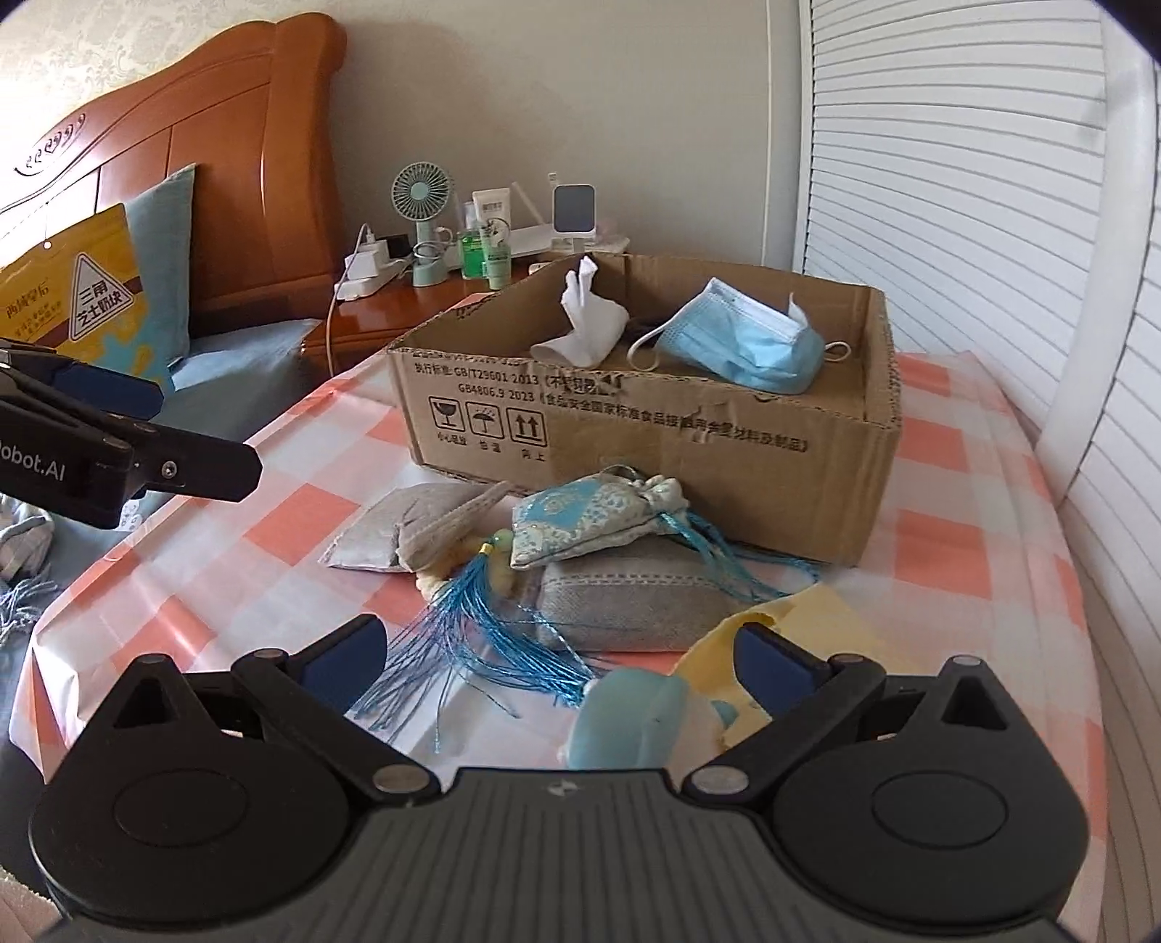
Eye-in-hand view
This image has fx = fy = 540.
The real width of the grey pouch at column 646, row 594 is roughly 4.4 centimetres.
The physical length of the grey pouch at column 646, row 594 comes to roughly 8.5 centimetres.
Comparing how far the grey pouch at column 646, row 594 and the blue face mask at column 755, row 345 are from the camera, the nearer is the grey pouch.
